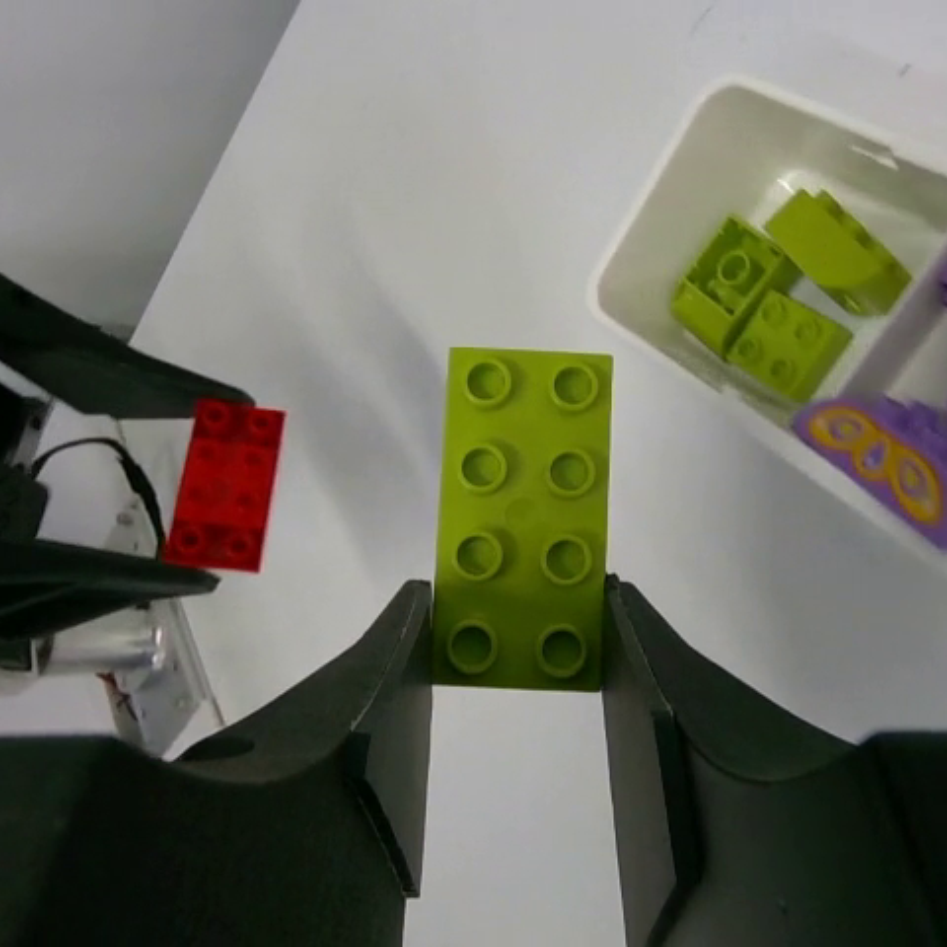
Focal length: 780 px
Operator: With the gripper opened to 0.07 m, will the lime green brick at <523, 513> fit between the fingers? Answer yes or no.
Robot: Yes.
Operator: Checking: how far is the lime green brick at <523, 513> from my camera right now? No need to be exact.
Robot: Approximately 14 cm.
